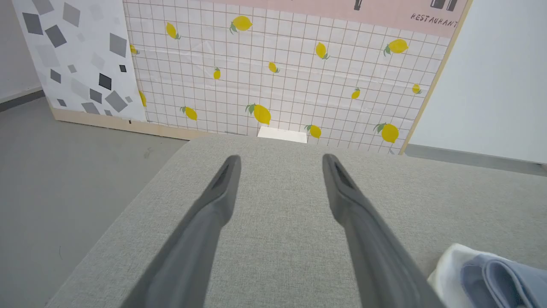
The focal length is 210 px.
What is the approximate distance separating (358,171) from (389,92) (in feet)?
1.924

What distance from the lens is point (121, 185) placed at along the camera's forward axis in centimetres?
73.4

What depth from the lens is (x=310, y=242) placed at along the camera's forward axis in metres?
0.243

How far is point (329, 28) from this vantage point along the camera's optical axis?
71.6cm

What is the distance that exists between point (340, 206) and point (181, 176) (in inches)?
11.86

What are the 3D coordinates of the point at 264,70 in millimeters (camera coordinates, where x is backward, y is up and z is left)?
(-807, 292, 30)

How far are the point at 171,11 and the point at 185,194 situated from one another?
0.736 meters

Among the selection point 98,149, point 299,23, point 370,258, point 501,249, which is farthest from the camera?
point 98,149

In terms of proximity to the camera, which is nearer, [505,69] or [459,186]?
[459,186]

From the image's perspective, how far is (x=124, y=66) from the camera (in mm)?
840

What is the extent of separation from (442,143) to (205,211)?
1.333 meters

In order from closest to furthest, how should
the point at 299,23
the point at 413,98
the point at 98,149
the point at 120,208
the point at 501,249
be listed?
the point at 501,249 < the point at 120,208 < the point at 299,23 < the point at 413,98 < the point at 98,149

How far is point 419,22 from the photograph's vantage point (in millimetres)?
680

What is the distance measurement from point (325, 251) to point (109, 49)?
1.040 meters

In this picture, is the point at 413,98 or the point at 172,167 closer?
the point at 172,167

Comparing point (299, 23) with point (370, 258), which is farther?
point (299, 23)

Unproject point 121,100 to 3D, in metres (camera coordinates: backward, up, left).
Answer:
(-0.921, 0.205, 0.671)

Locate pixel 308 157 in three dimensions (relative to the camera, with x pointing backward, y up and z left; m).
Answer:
(-0.396, -0.020, -0.069)

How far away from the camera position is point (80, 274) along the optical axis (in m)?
0.202

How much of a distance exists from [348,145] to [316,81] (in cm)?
31.9

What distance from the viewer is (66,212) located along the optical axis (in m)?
0.615

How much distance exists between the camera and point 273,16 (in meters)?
0.713

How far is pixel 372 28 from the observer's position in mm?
705
